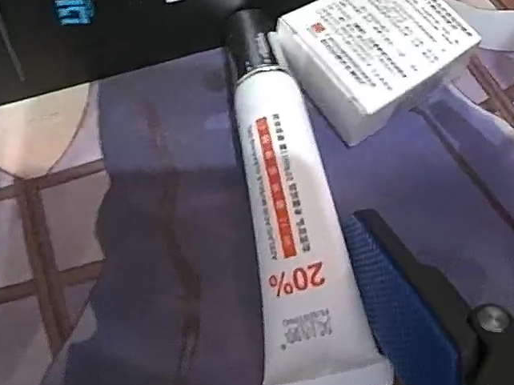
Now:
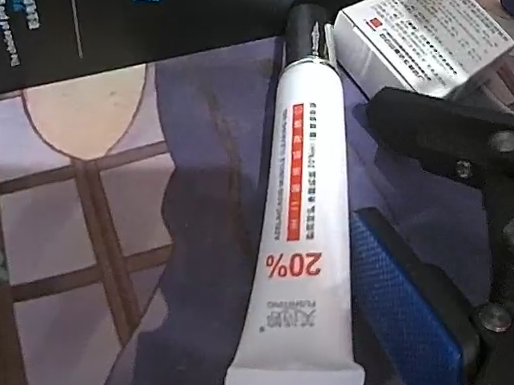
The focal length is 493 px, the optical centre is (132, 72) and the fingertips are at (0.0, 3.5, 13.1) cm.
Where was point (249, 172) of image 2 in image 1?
[186, 186]
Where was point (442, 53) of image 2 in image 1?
[391, 55]
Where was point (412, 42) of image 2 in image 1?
[357, 46]
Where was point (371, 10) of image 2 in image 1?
[314, 14]
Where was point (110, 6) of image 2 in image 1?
[43, 31]
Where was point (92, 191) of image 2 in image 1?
[32, 209]
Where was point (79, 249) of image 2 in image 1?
[18, 264]
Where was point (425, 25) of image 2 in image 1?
[375, 26]
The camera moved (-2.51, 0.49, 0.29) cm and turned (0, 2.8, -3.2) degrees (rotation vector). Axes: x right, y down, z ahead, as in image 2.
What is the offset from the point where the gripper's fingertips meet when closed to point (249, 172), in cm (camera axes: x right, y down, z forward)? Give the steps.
Same point in image 1: (186, 186)
Lens distortion: small
Without the rotation = (186, 186) rotated by (0, -2.8, 3.2) degrees = (155, 188)
Shift in x = 155 − 249 = -94 px
Pixels from centre = 155 − 132 = 23 px
Depth = (focal length × move right − pixels from centre × move ahead) / shift = (493 × (-2.51) − 23 × 0.29) / (-94) = (-1237.43 − 6.67) / (-94) = -1244.1 / (-94) = 13.2 cm
Right of the camera ≈ 3.3 cm
Down from the camera ≈ 2.8 cm
From the fingertips = (right, down, depth) − fingertips = (3.3, 2.8, 13.2) − (0.0, 3.5, 13.1) = (3.3, -0.7, 0.1) cm
Would closing now pinch that exact spot? maybe
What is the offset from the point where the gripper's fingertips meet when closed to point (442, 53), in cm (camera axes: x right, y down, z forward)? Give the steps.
Same point in image 1: (391, 55)
Lens distortion: too large to triangulate
Depth ≈ 12.7 cm
Right of the camera ≈ 9.3 cm
Down from the camera ≈ -0.6 cm
From the fingertips = (right, down, depth) − fingertips = (9.3, -0.6, 12.7) − (0.0, 3.5, 13.1) = (9.3, -4.1, -0.4) cm
Would closing now pinch that exact spot? no
